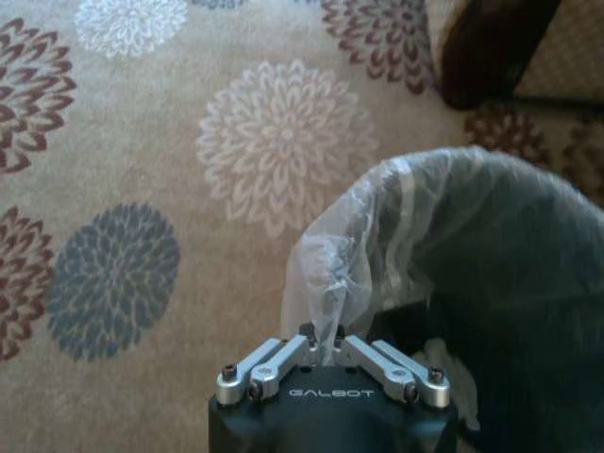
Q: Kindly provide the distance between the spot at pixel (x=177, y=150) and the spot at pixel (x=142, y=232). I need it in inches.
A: About 7.4 in.
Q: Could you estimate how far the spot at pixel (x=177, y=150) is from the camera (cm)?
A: About 76.6 cm.
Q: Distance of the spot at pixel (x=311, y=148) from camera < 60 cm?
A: No.
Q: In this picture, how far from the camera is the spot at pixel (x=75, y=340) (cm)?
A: About 56.1 cm.
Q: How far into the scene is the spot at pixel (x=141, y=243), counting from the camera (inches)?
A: About 25.6 in.
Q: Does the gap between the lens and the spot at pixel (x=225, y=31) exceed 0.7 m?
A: Yes.
